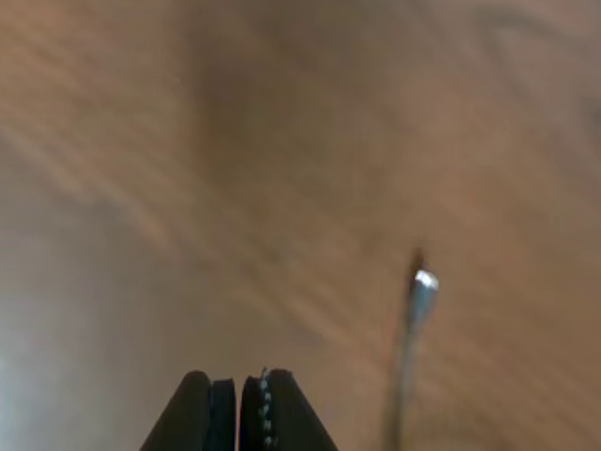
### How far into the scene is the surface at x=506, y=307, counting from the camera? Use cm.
About 41.5 cm.

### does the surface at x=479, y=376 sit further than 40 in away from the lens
No.

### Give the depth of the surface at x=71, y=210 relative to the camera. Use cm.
31.6 cm.

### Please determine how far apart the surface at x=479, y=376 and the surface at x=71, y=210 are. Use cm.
Somewhere around 28.2 cm.

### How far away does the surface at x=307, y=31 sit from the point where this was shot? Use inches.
Its depth is about 14.6 in.

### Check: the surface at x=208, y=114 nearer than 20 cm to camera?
No.

